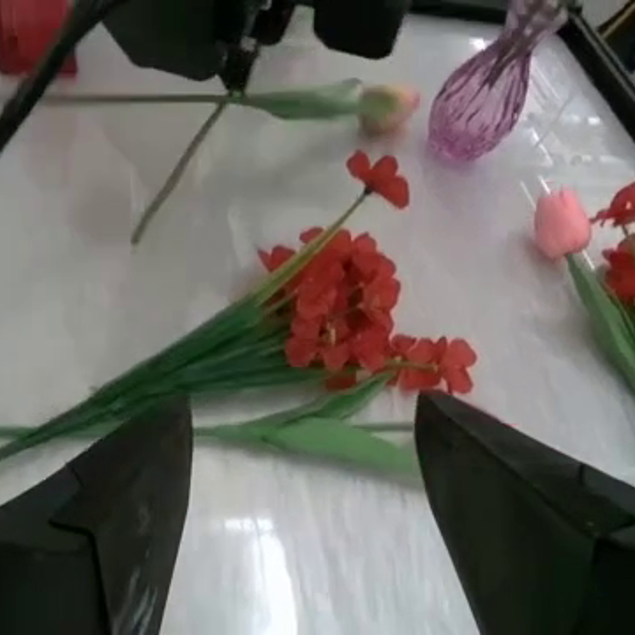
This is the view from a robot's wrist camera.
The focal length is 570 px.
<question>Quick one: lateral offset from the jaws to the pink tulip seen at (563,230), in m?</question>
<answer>Right: 0.199 m.</answer>
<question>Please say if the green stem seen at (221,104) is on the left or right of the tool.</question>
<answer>Left.</answer>
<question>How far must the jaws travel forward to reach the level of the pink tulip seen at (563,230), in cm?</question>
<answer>28.3 cm.</answer>
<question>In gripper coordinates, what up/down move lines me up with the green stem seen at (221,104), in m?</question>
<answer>Up: 0.057 m.</answer>
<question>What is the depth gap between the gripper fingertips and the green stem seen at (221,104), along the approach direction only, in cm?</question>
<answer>33.3 cm.</answer>
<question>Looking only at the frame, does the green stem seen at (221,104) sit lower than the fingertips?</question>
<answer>No.</answer>
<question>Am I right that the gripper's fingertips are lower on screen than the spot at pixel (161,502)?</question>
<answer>No.</answer>
